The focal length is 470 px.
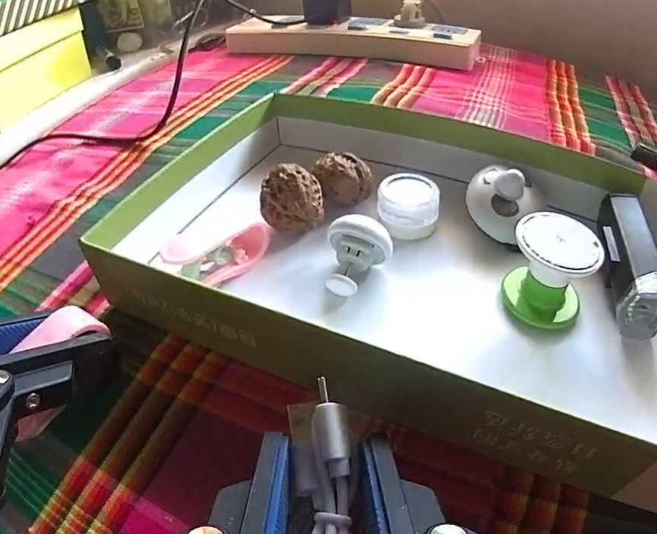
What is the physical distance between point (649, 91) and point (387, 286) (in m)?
0.437

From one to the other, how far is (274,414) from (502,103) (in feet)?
0.953

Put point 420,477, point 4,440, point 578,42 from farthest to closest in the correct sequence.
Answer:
point 578,42, point 420,477, point 4,440

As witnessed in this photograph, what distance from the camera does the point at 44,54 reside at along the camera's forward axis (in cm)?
40.3

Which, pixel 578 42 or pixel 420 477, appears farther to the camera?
pixel 578 42

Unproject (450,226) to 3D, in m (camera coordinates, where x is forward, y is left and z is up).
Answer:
(0.208, -0.055, 0.019)

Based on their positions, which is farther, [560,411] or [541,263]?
[541,263]

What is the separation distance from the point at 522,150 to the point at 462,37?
0.238 meters

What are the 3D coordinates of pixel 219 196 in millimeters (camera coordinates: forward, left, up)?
(234, 55, 37)

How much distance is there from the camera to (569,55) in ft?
1.538

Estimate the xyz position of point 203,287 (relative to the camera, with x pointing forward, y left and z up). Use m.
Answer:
(0.136, 0.037, -0.006)

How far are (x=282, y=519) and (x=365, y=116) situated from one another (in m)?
0.202

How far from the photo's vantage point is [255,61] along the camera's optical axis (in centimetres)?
42.7

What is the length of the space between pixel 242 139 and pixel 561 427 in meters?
0.200

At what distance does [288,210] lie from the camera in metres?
0.193

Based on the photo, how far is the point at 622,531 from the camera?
105mm

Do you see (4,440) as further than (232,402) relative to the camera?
No

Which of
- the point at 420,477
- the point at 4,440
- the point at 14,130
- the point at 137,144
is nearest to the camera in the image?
the point at 4,440

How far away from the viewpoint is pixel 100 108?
0.369 metres

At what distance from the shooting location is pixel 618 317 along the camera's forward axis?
0.154 meters

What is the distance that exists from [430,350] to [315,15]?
1.281ft

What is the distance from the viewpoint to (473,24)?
19.99 inches

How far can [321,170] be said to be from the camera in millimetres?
209
